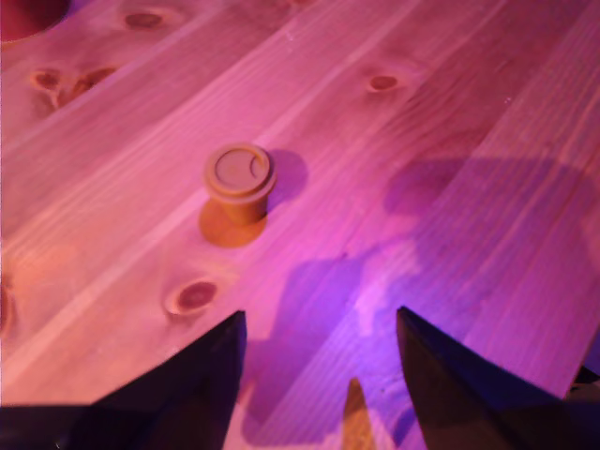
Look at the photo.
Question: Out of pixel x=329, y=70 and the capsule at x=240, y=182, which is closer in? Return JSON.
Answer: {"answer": "capsule at x=240, y=182"}

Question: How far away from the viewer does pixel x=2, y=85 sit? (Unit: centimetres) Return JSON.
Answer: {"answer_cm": 23.4}

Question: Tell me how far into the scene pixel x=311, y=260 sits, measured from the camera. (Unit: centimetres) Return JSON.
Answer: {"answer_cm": 19.1}

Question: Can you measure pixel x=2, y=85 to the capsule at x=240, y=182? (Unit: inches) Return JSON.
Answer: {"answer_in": 6.4}

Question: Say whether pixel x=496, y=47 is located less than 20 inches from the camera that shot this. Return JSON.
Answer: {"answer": true}

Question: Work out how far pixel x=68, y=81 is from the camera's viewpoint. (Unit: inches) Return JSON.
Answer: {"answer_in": 9.3}

